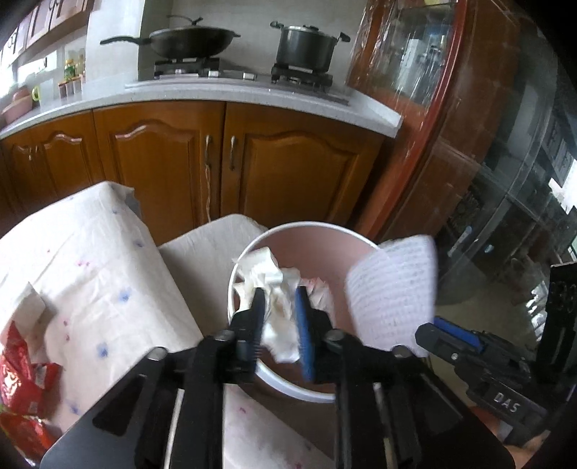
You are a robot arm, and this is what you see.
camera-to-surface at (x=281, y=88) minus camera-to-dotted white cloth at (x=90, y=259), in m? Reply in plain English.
My estimate is 0.340 m.
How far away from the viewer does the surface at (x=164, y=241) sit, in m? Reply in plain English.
About 0.846 m.
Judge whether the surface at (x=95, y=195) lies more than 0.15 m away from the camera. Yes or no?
Yes.
